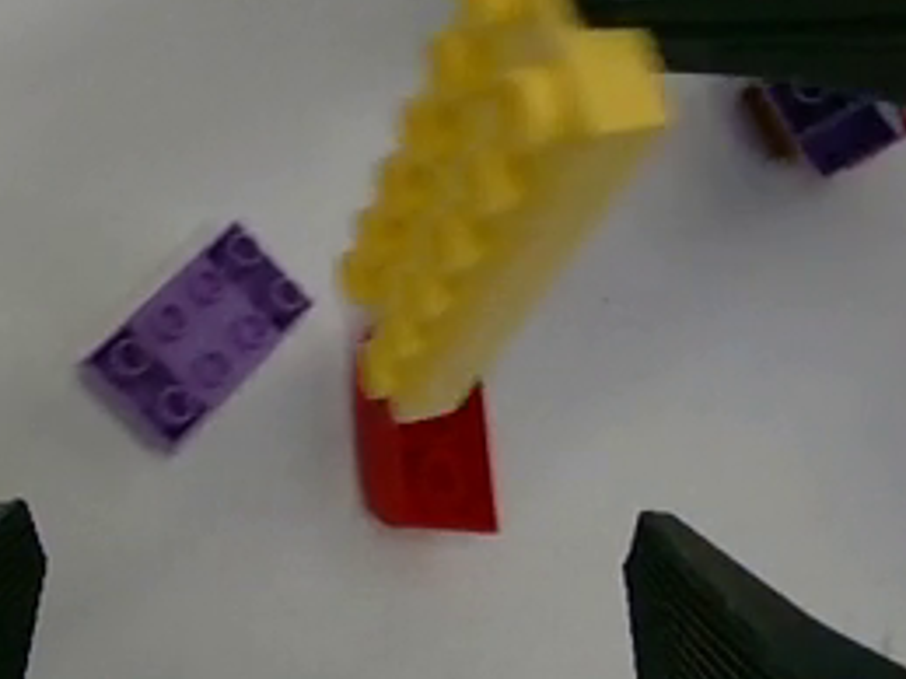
Look at the yellow lego @ 536,113. Is the small purple brick @ 218,316 closer to the camera than that, or farther? Answer: Farther
If the yellow lego @ 536,113 were slid to the small purple brick @ 218,316, which way would it move in the image, down or up? Answer: Down
For a robot that picked up the yellow lego @ 536,113, which way would it carry it to reach the small purple brick @ 218,316, left or right in the frame? Answer: Left
Considering the gripper fingers open to 6 centimeters, is the small purple brick @ 218,316 too wide to fit between them? True or false? Answer: False
